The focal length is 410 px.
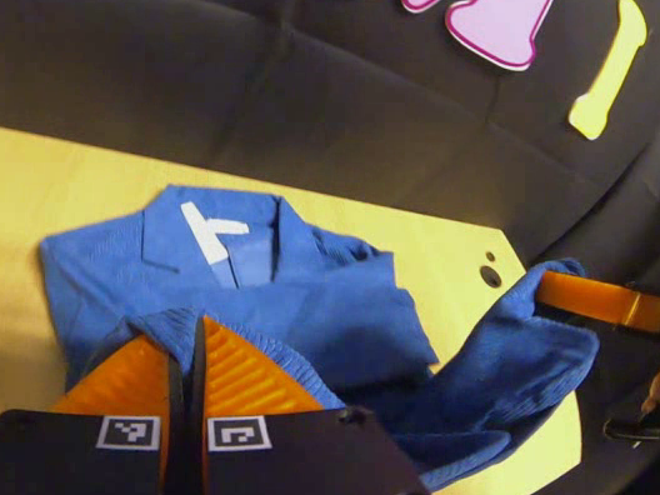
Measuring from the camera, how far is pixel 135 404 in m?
0.089

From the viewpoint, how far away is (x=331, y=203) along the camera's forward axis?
2.002ft

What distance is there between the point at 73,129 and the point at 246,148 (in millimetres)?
235

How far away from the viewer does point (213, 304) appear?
38.3cm

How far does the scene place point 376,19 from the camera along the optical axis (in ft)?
1.195

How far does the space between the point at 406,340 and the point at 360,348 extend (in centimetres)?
6.2

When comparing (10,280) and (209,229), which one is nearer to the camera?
(10,280)

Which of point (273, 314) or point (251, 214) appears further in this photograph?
point (251, 214)

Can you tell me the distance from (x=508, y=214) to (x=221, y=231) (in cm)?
55.5

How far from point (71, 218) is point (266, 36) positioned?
317mm

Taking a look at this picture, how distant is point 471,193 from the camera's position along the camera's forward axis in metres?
0.659

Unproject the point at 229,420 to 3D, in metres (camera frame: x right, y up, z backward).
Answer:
(-0.019, -0.047, -0.085)

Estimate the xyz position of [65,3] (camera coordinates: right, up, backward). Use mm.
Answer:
(-242, 275, -257)

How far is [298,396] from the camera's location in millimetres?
104

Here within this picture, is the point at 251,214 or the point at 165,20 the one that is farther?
the point at 251,214

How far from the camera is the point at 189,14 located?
0.314 meters

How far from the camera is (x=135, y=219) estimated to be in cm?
39.9
